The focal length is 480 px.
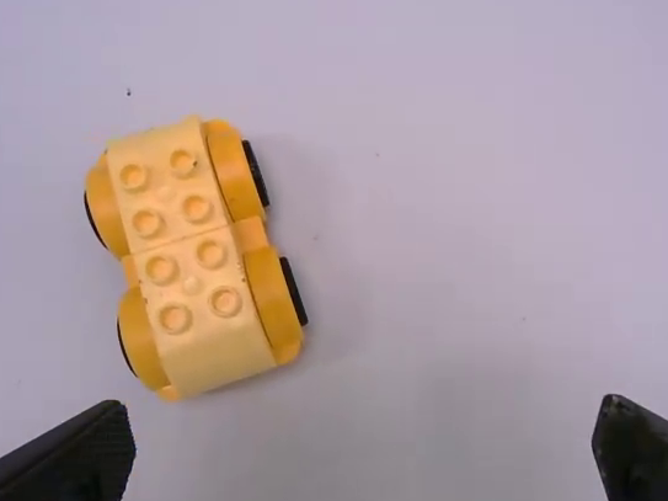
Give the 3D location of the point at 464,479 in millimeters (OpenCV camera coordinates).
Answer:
(49, 86, 179)

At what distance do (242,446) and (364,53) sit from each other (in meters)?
0.171

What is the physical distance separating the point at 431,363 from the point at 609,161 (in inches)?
4.75

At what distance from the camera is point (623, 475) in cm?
8.3

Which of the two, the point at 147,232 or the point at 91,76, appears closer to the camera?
the point at 147,232

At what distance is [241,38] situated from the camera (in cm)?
21.4

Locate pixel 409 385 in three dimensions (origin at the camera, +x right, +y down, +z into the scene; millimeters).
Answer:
(29, 52, 186)

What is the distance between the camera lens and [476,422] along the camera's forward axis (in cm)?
18.3

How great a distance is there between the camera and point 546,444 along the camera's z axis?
182mm

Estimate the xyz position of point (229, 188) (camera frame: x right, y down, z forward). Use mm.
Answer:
(-36, -21, 167)

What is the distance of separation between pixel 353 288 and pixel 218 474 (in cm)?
8.5

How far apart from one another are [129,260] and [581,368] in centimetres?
17.7

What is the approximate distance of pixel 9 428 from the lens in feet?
0.589

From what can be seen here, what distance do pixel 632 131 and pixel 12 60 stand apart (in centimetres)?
27.3

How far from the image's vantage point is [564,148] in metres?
0.208

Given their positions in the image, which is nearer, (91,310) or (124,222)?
(124,222)

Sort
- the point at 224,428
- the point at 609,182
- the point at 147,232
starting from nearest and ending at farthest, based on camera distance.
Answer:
the point at 147,232 < the point at 224,428 < the point at 609,182

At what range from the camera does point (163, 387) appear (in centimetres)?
16.2

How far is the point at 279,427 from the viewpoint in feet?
0.595

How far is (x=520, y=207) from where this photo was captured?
0.202 meters

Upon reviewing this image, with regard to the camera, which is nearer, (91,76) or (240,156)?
(240,156)

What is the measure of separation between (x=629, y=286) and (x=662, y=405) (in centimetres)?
4.9

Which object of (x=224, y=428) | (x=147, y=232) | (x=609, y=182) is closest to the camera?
(x=147, y=232)
